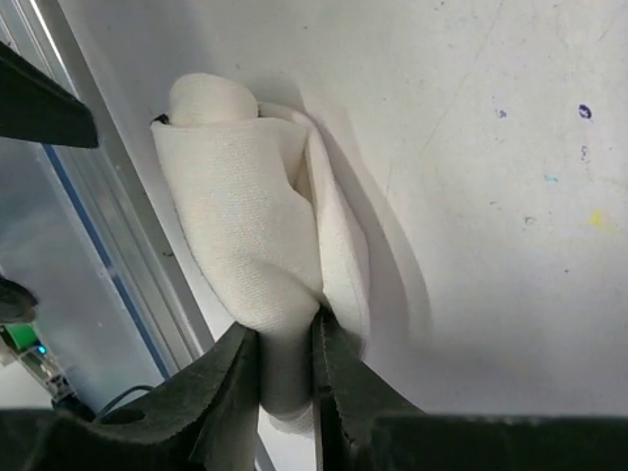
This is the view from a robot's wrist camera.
Under 7 inches from the camera, the rolled white sock at (247, 215)? Answer in JSON. -> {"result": true}
How far from the camera would you say point (240, 45) is, in inches? Answer in JSON. -> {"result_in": 5.0}
Is point (598, 412) set back farther from the camera than point (132, 376)? Answer in JSON. -> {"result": false}
how far the rolled white sock at (247, 215) from point (480, 110)
I need it in inches. Answer in JSON. -> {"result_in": 2.0}
Estimate depth: point (271, 181). I need it in inches. Answer in JSON. -> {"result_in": 4.3}
How far is point (271, 181) located from point (480, 386), in inches? Answer in JSON. -> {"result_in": 2.7}
Give me the depth of point (480, 110). I need it in inches. Answer in JSON. -> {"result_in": 3.6}
So how far away from us is point (480, 386) in this picture, in inches? Answer in JSON. -> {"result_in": 4.8}
